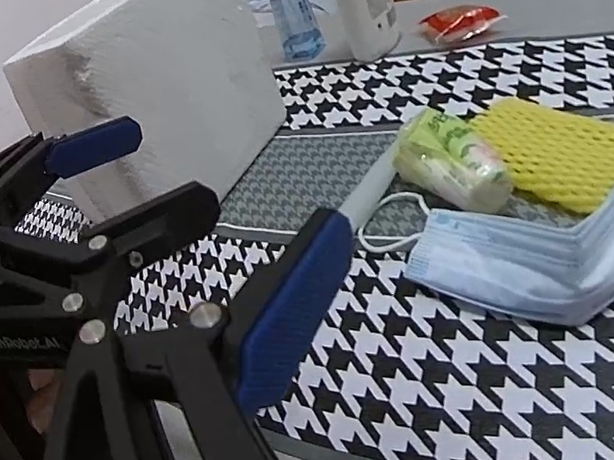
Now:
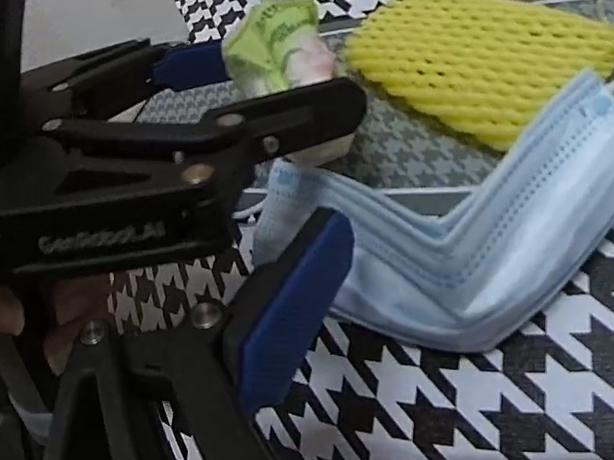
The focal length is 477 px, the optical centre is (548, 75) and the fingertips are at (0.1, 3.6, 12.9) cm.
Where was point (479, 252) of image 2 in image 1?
[590, 251]
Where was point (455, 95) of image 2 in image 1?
[547, 177]
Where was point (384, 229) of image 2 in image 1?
[528, 240]
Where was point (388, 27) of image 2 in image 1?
[488, 130]
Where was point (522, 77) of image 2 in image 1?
[592, 166]
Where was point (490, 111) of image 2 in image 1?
[572, 187]
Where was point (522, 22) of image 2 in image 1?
[586, 130]
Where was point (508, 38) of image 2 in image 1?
[578, 141]
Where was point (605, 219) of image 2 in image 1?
out of view
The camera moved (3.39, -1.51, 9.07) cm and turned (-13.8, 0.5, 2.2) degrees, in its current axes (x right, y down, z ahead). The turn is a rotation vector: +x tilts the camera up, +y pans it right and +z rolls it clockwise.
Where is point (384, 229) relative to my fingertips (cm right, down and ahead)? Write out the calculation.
In image 1: (528, 240)
Lens distortion: too large to triangulate
Depth ≈ 11.1 cm
Right of the camera ≈ -4.1 cm
Down from the camera ≈ 3.9 cm
Offset = (right, down, depth) - fingertips = (-4.1, 3.9, 11.1) - (0.1, 3.6, 12.9) = (-4.2, 0.3, -1.8) cm
Between the fingers? maybe
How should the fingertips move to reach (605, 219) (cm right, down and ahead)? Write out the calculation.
In image 1: out of view, so can't triangulate
Depth ≈ 12.6 cm
Right of the camera = (x - centre x) * depth / focal length = (605 - 548) * 12.6 / 477 = 1.5 cm
Down from the camera = (y - centre y) * depth / focal length = (219 - 75) * 12.6 / 477 = 3.8 cm
Offset = (right, down, depth) - fingertips = (1.5, 3.8, 12.6) - (0.1, 3.6, 12.9) = (1.4, 0.2, -0.3) cm
Between the fingers? yes
